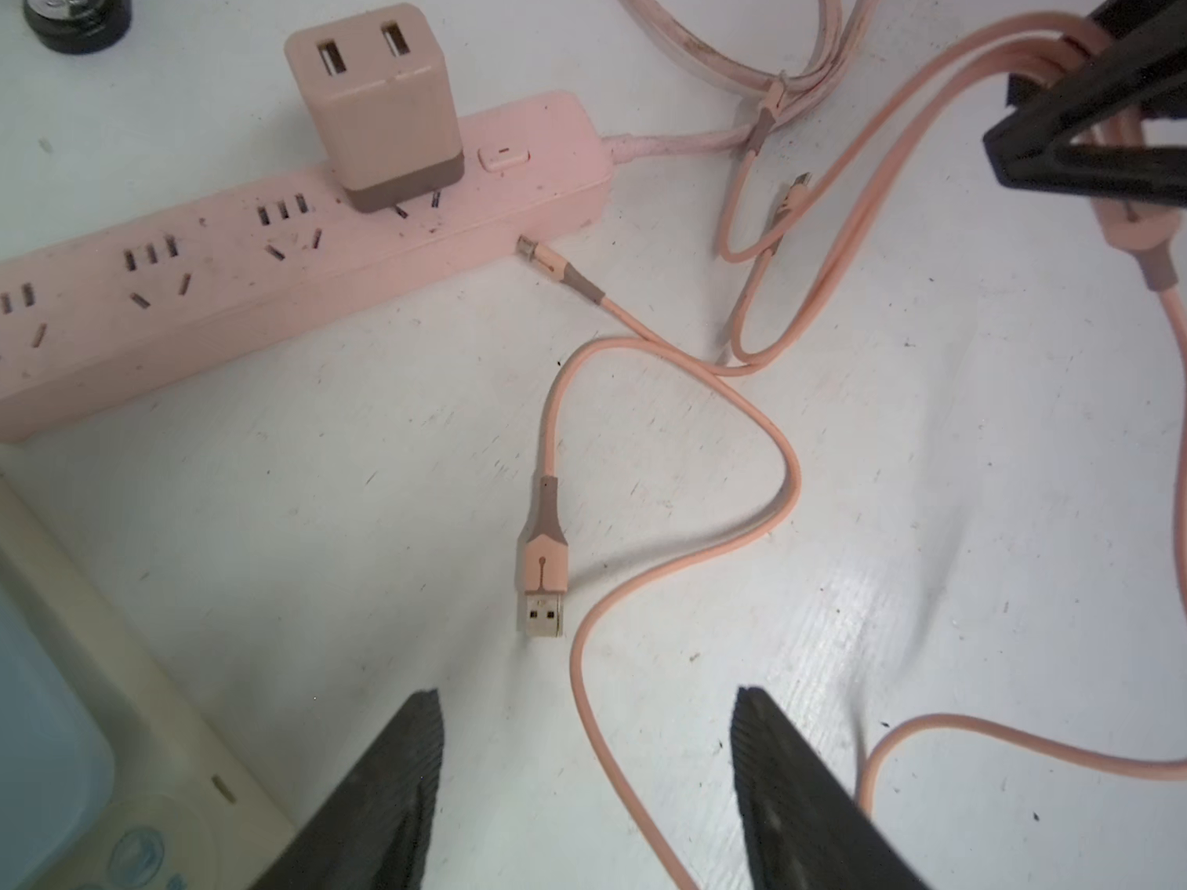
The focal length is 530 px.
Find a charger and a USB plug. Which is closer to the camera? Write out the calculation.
Charger: at (379, 109), depth ≈ 15.2 cm
USB plug: at (543, 597), depth ≈ 17.8 cm
Depths: 15.2 < 17.8
Closer: charger
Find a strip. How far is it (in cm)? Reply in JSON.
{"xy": [215, 280], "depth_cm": 17.1}
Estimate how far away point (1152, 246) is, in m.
0.133
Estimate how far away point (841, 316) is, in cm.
22.4
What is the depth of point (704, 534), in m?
0.191
